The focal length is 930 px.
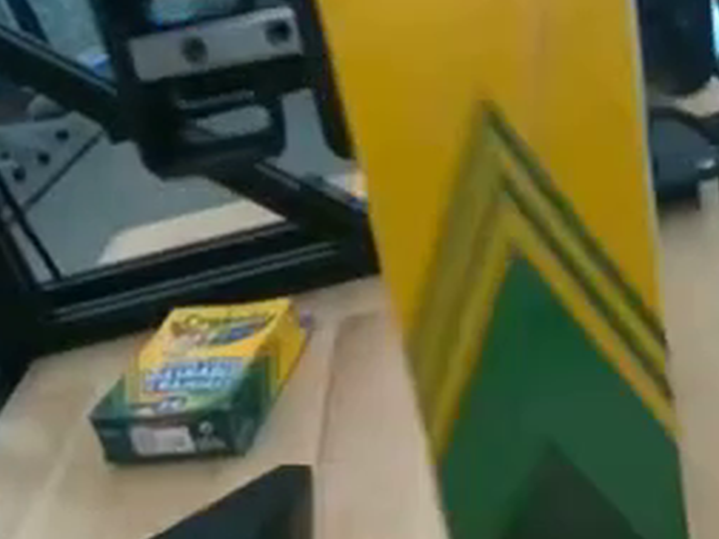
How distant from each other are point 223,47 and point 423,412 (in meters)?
0.146

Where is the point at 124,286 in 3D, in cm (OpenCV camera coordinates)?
(-14.8, 1.3, 61.9)

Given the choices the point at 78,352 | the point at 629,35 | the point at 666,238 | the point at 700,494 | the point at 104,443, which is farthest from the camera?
the point at 78,352

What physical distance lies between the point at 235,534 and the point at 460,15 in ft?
0.166

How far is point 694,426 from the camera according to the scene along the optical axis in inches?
13.57

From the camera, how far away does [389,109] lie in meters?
0.084

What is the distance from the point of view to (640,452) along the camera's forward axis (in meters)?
0.090

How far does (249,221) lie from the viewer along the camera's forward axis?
678 millimetres

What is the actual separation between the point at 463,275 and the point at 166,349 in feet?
1.353

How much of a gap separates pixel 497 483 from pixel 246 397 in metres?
0.350

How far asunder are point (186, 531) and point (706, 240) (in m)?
0.433

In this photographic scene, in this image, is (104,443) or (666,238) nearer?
(104,443)

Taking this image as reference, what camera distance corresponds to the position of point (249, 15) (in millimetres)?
220

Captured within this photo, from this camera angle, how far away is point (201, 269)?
608 mm

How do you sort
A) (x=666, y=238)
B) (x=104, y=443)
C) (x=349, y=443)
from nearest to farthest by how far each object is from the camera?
1. (x=349, y=443)
2. (x=104, y=443)
3. (x=666, y=238)

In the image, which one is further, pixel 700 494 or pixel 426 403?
pixel 700 494

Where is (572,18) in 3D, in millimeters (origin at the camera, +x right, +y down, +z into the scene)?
(18, -21, 79)

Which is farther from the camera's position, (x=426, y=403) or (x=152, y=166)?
(x=152, y=166)

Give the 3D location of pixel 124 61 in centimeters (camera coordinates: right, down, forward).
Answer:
(-5.2, -4.7, 22.2)

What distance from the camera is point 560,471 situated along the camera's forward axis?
9.3cm

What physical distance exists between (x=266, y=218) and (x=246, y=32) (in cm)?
45.4

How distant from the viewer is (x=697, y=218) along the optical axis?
49.3 cm

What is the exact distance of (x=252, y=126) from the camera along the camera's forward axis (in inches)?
9.21
